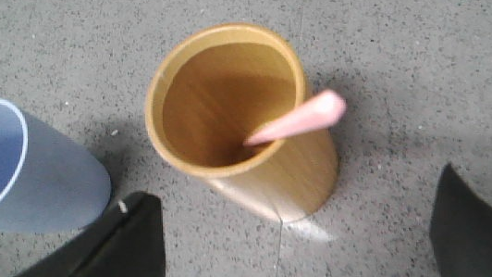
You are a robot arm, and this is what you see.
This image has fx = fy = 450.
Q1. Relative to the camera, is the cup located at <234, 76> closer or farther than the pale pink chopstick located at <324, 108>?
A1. farther

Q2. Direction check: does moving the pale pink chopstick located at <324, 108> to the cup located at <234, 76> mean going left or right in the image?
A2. left

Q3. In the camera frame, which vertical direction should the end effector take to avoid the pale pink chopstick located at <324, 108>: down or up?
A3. down

